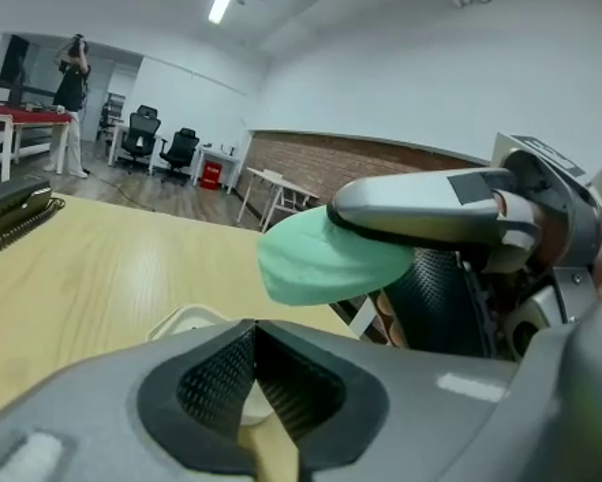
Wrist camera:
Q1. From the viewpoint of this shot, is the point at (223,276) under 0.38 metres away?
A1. yes

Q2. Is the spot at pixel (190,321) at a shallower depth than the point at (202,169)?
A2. yes

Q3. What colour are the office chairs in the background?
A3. Black

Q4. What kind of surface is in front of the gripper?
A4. A light wooden tabletop

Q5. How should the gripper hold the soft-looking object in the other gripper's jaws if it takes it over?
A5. Gently, by a free edge

